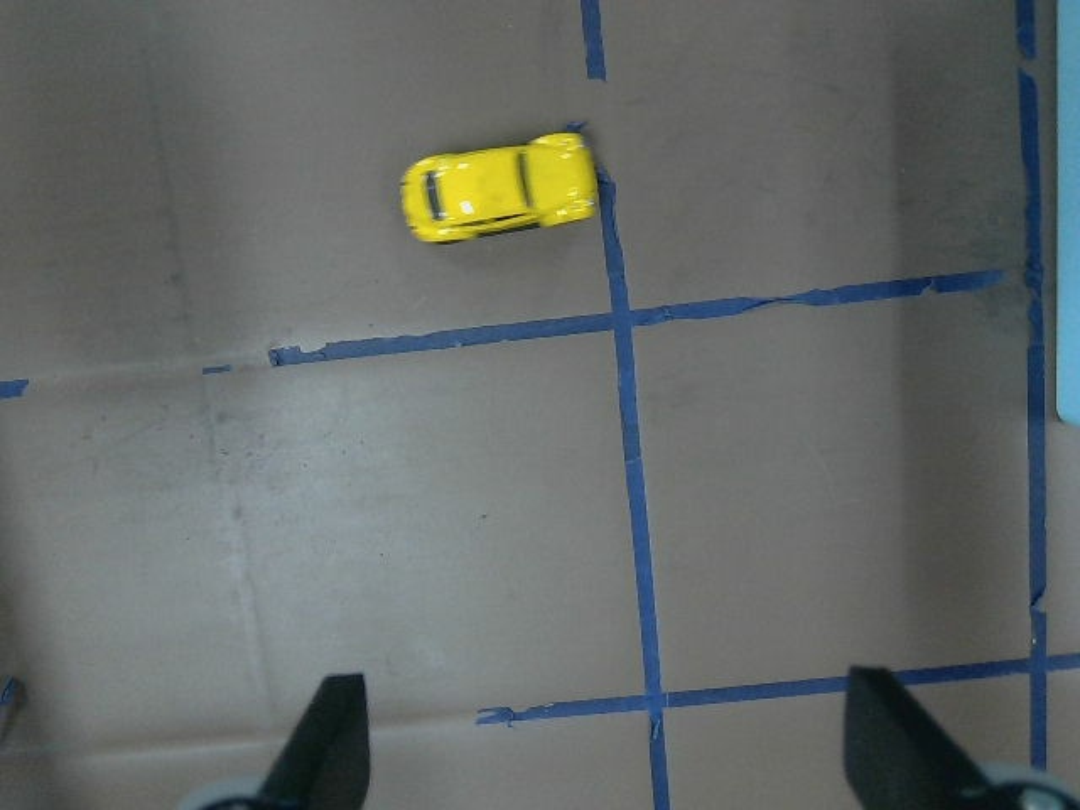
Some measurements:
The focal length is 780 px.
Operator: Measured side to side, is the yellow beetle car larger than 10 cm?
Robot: no
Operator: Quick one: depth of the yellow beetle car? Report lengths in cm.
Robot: 42.8 cm
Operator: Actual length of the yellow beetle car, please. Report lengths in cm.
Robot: 10.8 cm
